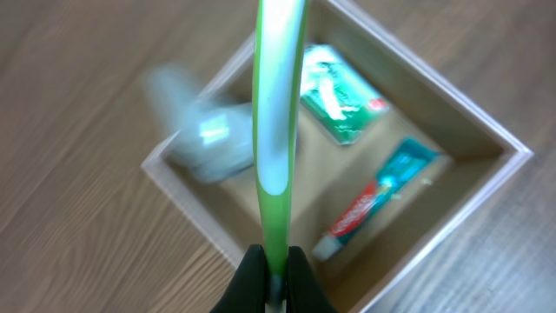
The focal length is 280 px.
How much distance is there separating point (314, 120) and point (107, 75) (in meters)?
0.262

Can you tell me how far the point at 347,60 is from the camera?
26.8 centimetres

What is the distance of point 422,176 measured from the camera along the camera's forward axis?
0.276 metres

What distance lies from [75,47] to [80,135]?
113 mm

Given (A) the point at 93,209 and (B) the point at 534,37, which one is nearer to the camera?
(B) the point at 534,37

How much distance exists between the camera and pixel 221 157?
17.8 cm

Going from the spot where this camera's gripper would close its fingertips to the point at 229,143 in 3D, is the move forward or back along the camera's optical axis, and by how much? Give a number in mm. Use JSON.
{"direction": "forward", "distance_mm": 78}

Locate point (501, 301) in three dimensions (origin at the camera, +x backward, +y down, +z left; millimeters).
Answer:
(-260, 134, -207)

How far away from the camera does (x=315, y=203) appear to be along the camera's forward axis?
29.3 cm

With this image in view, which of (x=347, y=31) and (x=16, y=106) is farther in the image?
(x=16, y=106)

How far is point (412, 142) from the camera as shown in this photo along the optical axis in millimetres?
275

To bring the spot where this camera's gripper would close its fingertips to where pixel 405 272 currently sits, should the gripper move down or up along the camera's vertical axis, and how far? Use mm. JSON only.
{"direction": "down", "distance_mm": 42}

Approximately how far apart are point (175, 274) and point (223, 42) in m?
0.269

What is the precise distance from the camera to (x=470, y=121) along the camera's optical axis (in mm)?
185

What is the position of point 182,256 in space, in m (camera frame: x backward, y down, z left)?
(-0.318, 0.113, 0.110)

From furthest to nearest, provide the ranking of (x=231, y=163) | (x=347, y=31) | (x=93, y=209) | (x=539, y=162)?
(x=93, y=209)
(x=539, y=162)
(x=347, y=31)
(x=231, y=163)

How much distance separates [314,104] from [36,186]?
1.202 feet

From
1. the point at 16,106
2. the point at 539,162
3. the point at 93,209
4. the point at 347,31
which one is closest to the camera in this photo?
the point at 347,31

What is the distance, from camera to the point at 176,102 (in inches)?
12.89

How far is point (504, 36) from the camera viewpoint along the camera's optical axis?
0.269 meters

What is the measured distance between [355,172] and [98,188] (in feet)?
0.997

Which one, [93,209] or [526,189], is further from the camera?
[93,209]

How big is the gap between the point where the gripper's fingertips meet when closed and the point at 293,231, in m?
0.205

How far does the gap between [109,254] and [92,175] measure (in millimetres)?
98

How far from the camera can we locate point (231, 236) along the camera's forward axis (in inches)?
8.34

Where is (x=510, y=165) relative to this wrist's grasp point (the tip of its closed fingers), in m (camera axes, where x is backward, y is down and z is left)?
(-0.078, -0.029, -0.144)

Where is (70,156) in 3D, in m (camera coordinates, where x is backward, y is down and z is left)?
(-0.351, -0.002, 0.261)
